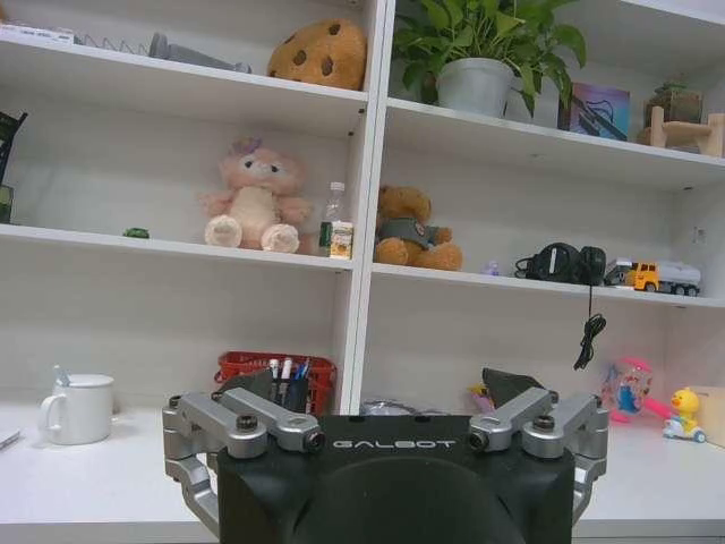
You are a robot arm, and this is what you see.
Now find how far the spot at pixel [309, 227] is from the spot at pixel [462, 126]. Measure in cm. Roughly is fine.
42 cm
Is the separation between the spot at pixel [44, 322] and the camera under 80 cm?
No
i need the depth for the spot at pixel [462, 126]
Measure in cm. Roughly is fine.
98 cm
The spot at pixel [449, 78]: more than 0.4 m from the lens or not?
Yes
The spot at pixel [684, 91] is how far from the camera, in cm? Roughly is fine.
121 cm
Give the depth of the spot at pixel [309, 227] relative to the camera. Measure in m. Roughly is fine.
1.09 m
